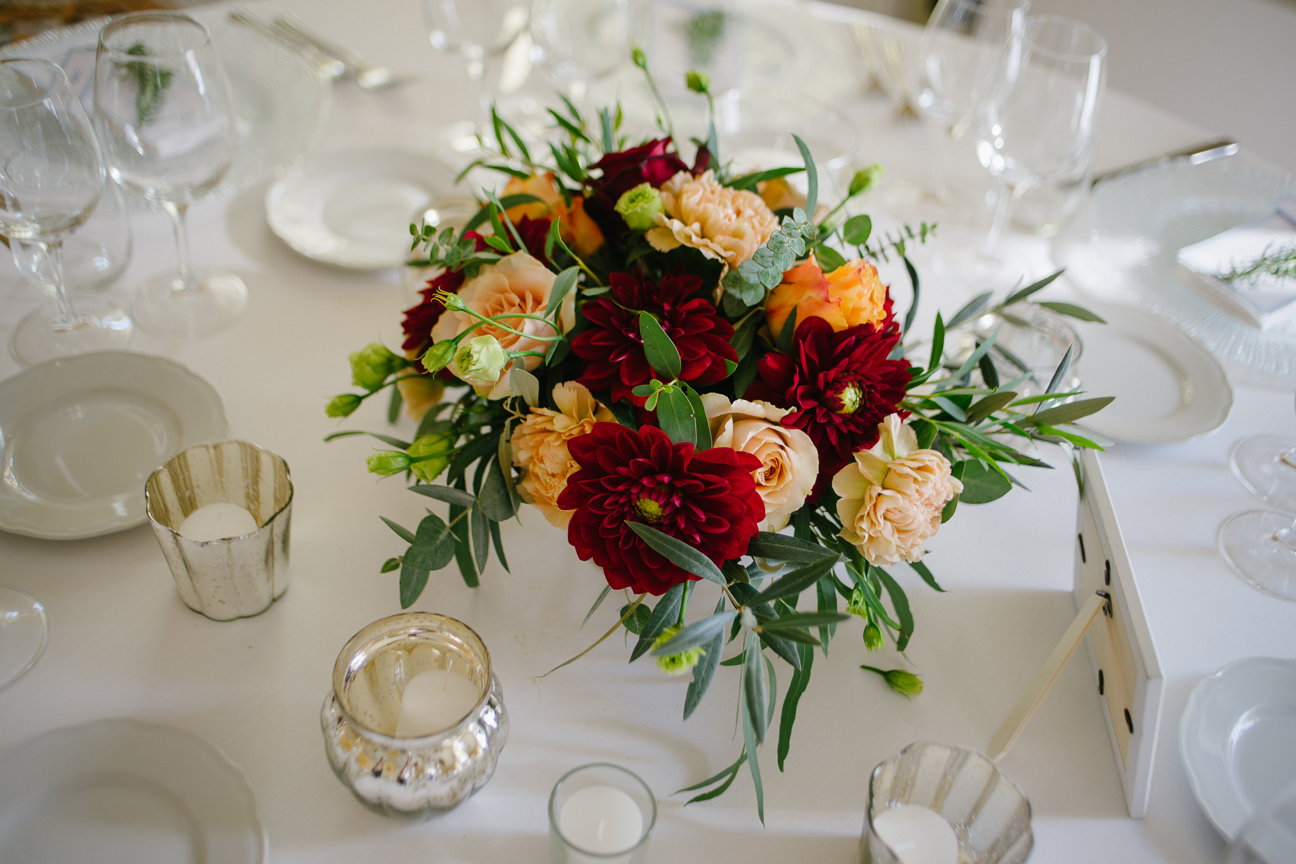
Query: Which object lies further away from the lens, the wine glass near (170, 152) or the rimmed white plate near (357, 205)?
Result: rimmed white plate
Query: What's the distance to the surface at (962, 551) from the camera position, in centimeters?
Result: 64.2
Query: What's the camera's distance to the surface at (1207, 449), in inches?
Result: 27.9
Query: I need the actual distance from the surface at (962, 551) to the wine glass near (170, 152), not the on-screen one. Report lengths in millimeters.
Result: 535
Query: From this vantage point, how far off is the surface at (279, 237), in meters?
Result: 0.787
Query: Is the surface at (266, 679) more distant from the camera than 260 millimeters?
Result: yes
